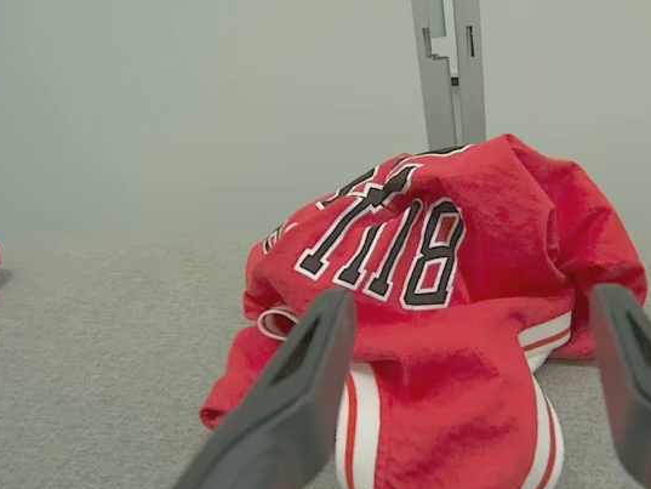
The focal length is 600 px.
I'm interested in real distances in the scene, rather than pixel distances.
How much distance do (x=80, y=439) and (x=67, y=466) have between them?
0.059 ft

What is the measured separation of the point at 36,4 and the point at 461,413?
3.003 ft

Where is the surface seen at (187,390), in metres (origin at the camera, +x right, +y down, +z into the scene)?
(-0.075, 0.082, 0.354)

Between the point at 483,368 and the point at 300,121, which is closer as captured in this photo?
the point at 483,368

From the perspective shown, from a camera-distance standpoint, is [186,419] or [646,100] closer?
[186,419]

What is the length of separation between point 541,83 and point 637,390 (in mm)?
692

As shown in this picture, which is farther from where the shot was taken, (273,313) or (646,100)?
(646,100)

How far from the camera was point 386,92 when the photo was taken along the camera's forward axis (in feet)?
2.552

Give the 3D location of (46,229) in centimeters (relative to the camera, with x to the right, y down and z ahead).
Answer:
(-45.7, -2.3, 111.1)

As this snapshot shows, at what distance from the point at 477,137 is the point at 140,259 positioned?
43.1 centimetres

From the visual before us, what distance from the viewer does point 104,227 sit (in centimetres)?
105.9

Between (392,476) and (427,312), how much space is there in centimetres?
8.7

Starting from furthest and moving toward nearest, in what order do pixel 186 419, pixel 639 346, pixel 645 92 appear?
pixel 645 92 > pixel 186 419 > pixel 639 346

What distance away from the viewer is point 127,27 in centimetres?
88.0

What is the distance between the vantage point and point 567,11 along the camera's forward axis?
2.136 ft

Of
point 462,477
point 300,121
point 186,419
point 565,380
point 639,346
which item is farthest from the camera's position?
point 300,121

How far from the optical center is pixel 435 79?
0.747m

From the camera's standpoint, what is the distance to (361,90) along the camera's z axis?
790 mm

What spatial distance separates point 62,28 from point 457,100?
567 mm

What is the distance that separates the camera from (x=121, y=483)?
0.301 metres

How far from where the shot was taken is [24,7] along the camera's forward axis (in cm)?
92.9

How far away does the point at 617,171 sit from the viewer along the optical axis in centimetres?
70.2

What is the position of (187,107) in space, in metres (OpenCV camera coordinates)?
(-0.188, -0.192, 0.900)
